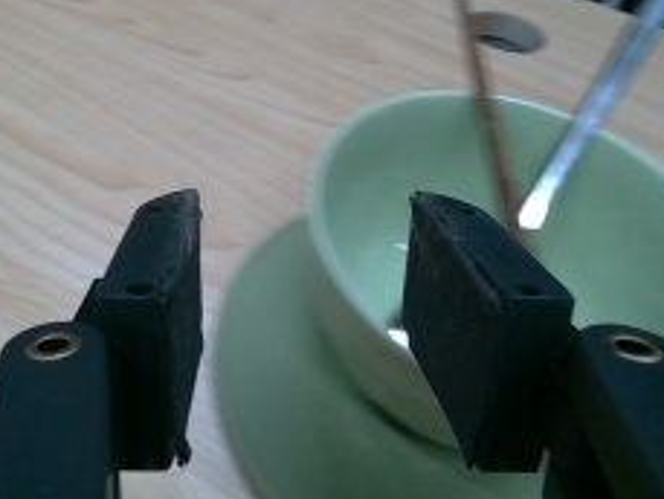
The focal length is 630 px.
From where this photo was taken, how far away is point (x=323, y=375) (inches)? 8.5 inches
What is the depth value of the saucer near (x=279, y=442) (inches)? 7.8 inches
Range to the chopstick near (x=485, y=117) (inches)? 8.8 inches
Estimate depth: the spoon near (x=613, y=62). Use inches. 8.8 inches
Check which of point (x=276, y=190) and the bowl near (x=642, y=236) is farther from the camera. Point (x=276, y=190)
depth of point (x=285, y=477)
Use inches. 7.5 inches
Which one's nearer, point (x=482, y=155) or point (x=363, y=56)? Point (x=482, y=155)
